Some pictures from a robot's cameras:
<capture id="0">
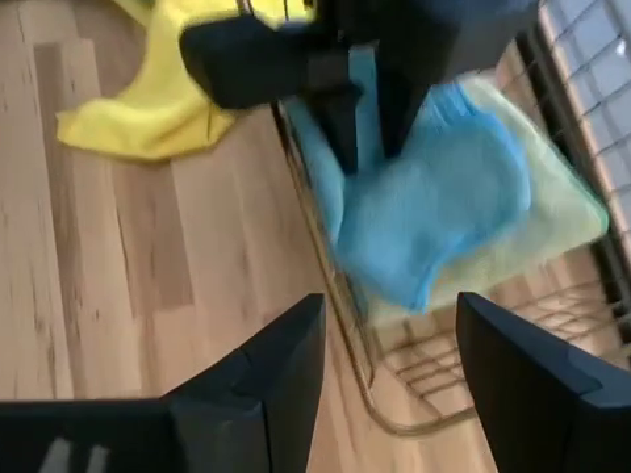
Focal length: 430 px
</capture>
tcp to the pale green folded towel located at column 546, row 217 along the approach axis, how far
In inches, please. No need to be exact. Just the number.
7

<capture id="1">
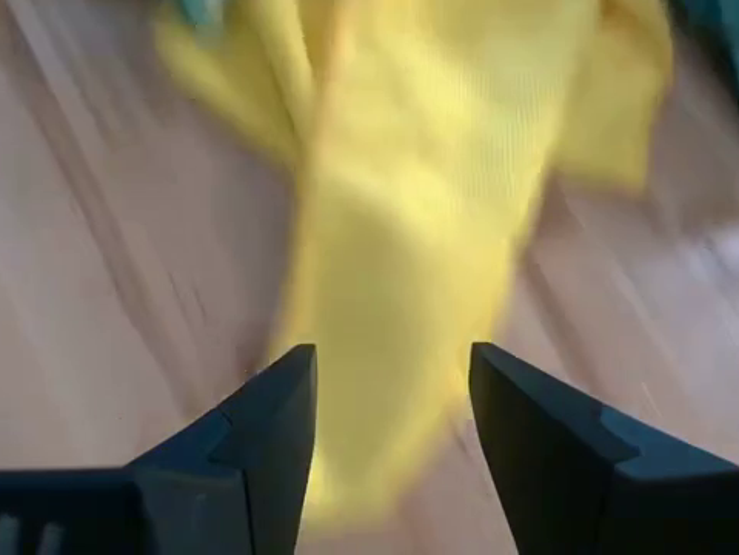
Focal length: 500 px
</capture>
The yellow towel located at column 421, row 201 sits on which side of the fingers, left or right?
right

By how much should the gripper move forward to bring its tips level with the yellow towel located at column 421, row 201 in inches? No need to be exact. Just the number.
4

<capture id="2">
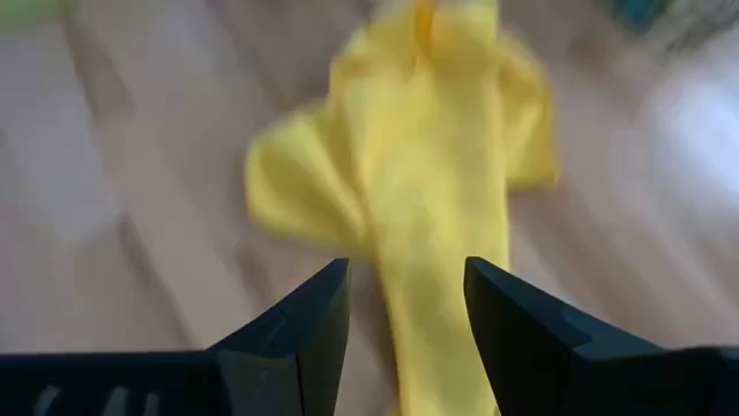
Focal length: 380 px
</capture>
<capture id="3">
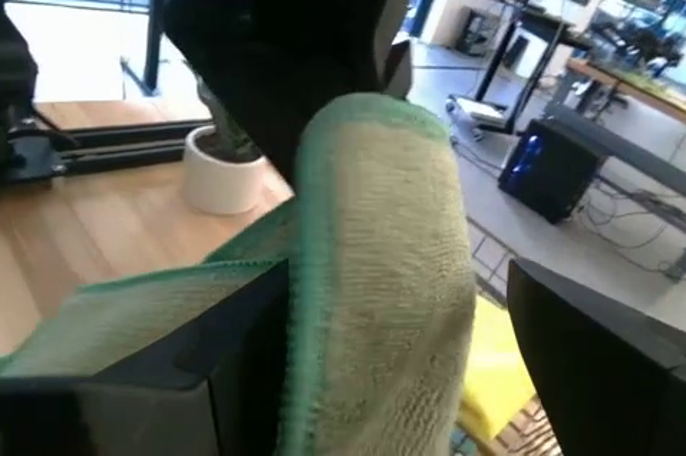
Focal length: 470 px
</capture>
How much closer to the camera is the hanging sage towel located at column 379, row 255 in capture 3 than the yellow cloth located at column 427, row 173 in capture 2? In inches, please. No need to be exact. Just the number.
6

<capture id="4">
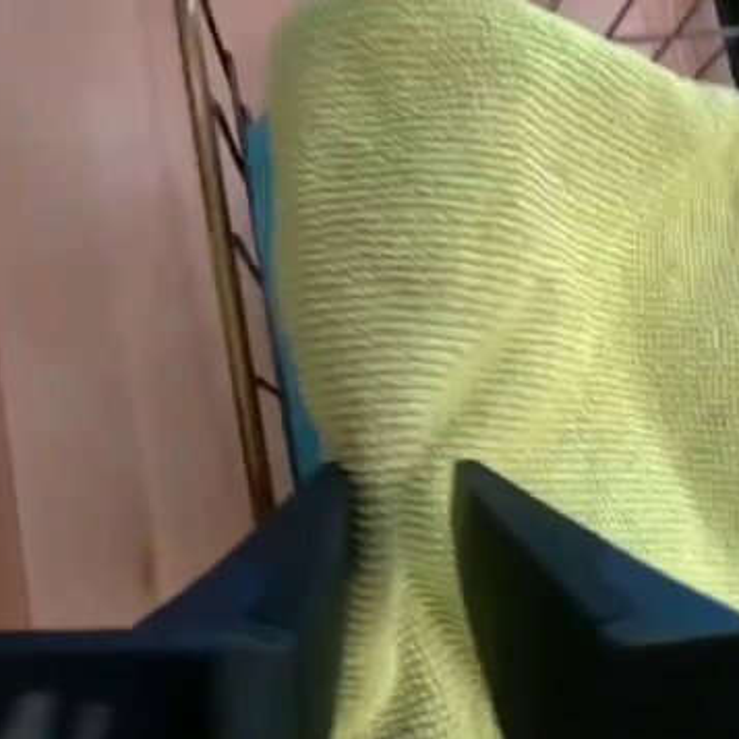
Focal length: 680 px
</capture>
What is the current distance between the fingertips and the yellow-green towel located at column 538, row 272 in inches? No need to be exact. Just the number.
2

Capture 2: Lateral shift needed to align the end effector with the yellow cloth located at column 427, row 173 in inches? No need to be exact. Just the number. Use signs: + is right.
1

